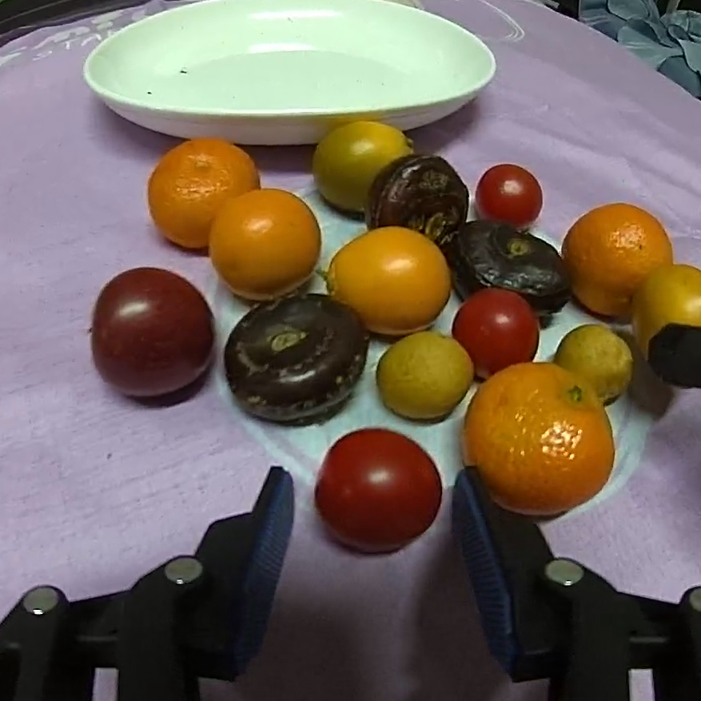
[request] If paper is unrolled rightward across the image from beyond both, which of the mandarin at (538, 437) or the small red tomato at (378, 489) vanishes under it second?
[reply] The mandarin.
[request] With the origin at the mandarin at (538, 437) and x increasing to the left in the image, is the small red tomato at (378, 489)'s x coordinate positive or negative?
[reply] Positive.
